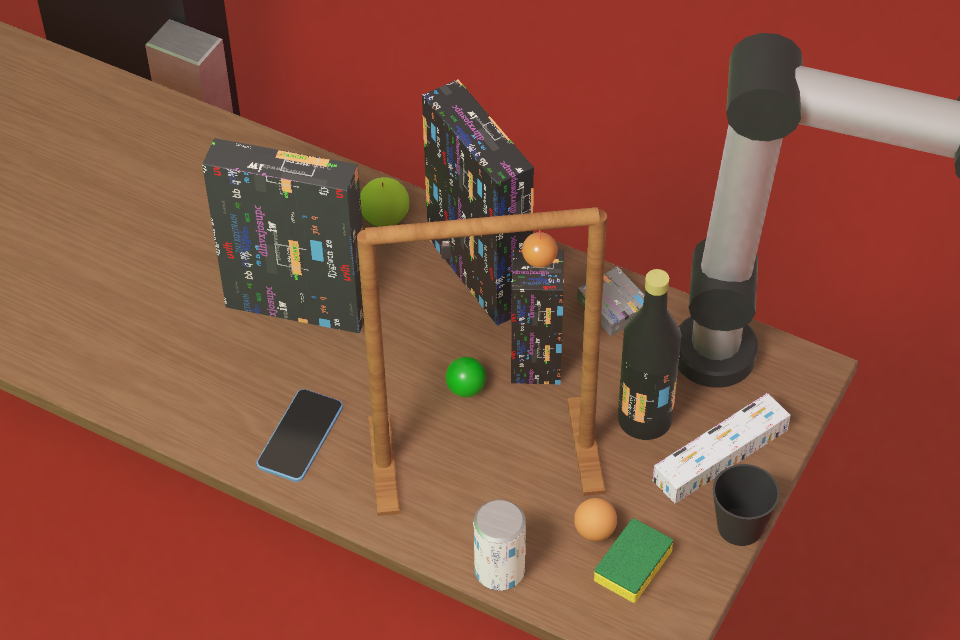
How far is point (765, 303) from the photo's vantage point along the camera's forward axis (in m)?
4.150

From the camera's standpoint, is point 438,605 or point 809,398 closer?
point 809,398

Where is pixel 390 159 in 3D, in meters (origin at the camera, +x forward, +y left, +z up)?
(4.409, 0.191, 0.342)

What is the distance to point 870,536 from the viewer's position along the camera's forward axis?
3801 mm

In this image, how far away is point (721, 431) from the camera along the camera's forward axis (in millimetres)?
2806

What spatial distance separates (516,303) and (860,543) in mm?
1287

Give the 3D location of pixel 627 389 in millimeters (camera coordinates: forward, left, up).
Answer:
(2778, -198, -93)

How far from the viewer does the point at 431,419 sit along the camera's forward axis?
286.9cm

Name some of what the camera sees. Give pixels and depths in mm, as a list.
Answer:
- ball [595, 519]: 2701 mm

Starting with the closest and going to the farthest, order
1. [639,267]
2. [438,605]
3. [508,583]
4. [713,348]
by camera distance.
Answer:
1. [508,583]
2. [713,348]
3. [438,605]
4. [639,267]

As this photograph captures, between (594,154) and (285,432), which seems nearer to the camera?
(285,432)

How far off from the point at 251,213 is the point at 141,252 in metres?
0.318

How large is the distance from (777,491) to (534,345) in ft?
1.292

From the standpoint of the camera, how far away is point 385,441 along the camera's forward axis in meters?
2.758

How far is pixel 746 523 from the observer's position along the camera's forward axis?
2673 mm

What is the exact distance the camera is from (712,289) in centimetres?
274.7

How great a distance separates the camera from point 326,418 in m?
2.862

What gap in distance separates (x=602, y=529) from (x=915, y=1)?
2.385 meters
